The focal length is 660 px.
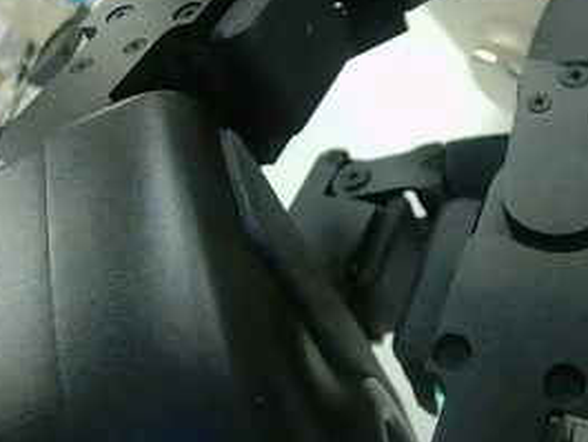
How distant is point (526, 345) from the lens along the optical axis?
0.182 feet

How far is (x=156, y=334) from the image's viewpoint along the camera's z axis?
1.86 inches

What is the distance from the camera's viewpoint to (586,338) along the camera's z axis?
0.179 feet

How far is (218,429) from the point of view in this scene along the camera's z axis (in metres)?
0.042

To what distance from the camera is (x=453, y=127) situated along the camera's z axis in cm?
26.2

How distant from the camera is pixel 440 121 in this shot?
0.896ft
